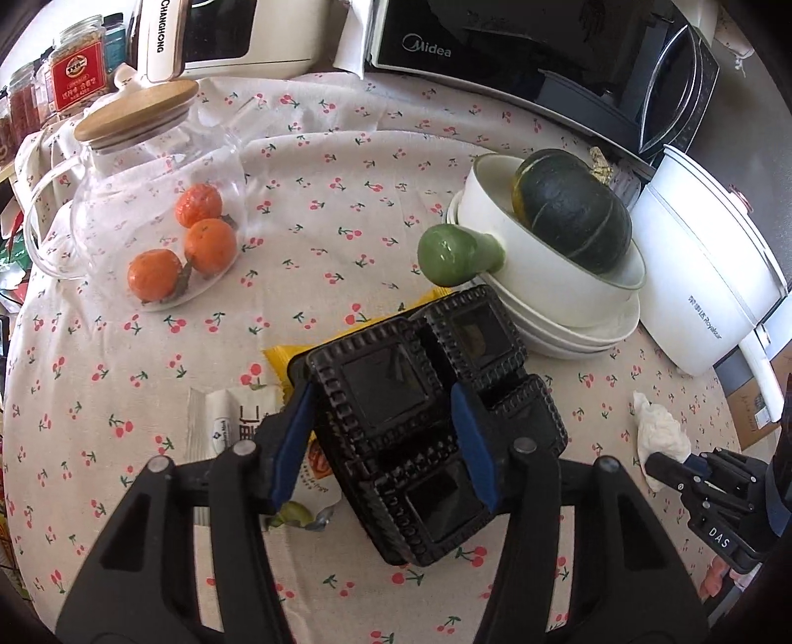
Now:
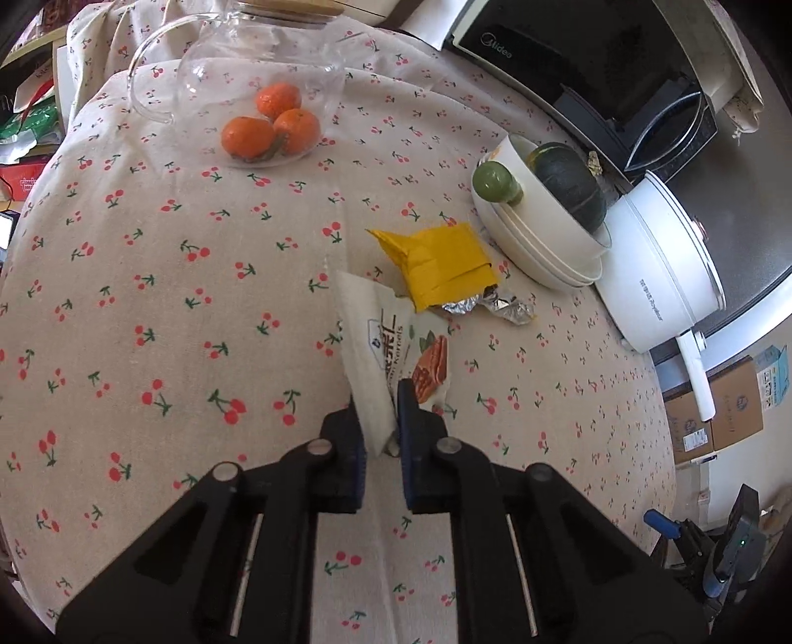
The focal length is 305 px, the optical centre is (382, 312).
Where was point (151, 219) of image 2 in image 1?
[86, 390]
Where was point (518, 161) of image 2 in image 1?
[487, 204]
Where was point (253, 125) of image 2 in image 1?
[150, 262]
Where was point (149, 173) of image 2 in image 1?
[83, 333]
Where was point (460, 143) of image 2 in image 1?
[434, 183]
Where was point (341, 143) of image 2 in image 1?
[270, 239]
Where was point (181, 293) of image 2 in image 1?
[117, 471]
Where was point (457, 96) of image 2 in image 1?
[411, 126]
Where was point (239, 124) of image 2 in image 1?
[137, 266]
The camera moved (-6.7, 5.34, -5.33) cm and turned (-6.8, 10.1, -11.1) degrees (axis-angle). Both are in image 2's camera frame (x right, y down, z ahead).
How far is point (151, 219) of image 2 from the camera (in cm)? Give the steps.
Match in image 1: (86, 390)
Lens distortion: too large to triangulate
Estimated depth ≈ 13.7 cm
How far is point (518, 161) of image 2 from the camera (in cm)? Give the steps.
Match in image 1: (487, 204)
Lens distortion: too large to triangulate
Estimated depth ≈ 20.9 cm
